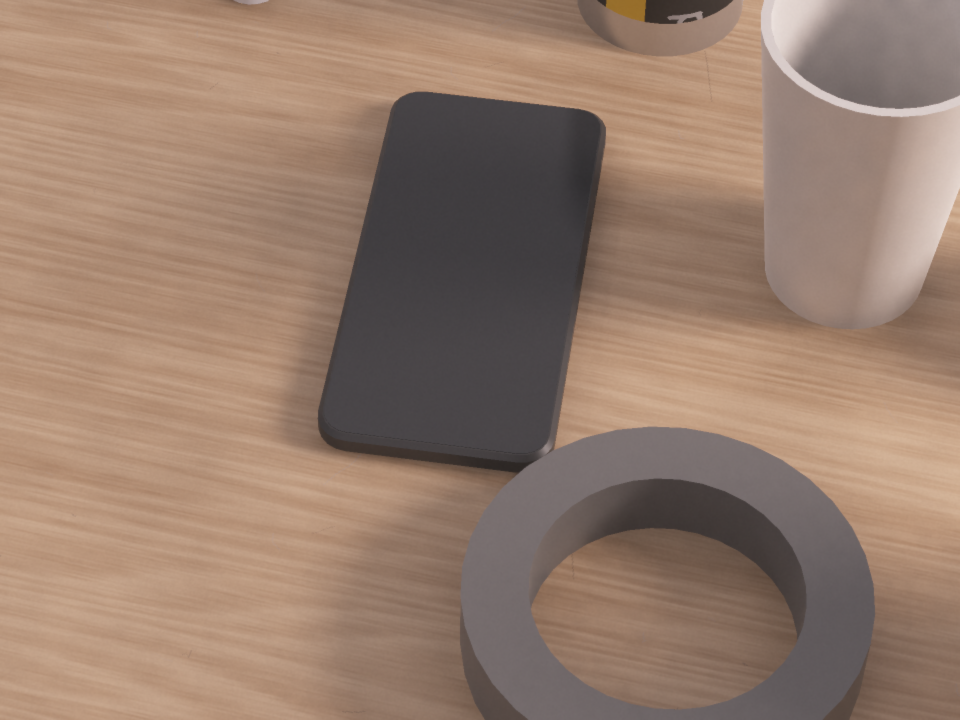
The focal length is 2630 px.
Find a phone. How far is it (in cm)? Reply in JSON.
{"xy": [465, 283], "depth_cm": 81.0}
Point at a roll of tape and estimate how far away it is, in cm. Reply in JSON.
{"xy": [664, 496], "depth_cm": 75.0}
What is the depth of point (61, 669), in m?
0.730
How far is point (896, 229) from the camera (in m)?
0.768
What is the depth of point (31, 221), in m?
0.835
